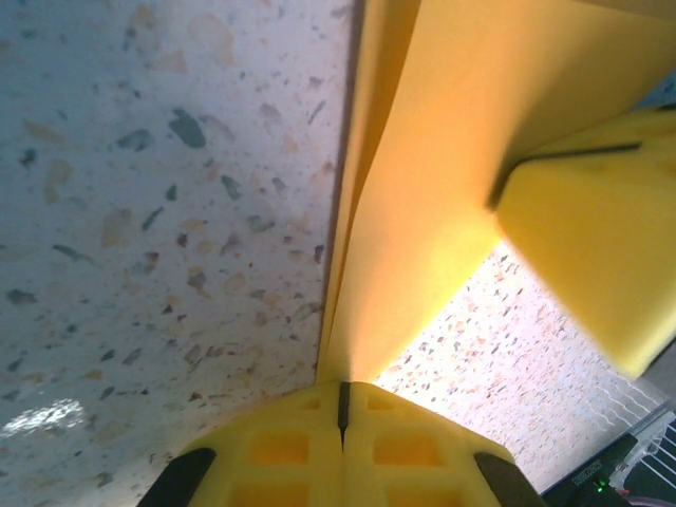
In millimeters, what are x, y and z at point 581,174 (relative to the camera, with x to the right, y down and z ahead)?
(42, -14, 71)

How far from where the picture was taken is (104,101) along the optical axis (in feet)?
0.141

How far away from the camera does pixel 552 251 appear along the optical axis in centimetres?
7.7

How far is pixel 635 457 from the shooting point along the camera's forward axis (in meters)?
0.466

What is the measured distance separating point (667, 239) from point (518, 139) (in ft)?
0.103

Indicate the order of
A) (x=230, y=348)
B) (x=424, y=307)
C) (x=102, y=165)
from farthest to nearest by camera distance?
(x=424, y=307) → (x=230, y=348) → (x=102, y=165)

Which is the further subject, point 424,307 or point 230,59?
point 424,307

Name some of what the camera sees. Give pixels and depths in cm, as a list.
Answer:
- paper [444, 158]: 7.3 cm

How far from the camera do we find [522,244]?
0.083m

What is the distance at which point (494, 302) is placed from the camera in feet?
0.371

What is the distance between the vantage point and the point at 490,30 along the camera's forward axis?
64 millimetres

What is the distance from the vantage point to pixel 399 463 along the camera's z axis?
0.071 metres

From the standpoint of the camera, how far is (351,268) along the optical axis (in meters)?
0.075

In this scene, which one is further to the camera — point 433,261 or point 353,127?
point 433,261

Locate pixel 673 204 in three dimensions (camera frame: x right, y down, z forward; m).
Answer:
(0.049, -0.007, 0.059)

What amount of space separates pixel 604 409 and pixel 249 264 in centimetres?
31.4

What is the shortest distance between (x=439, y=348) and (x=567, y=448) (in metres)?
0.242

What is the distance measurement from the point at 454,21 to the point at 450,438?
0.212ft
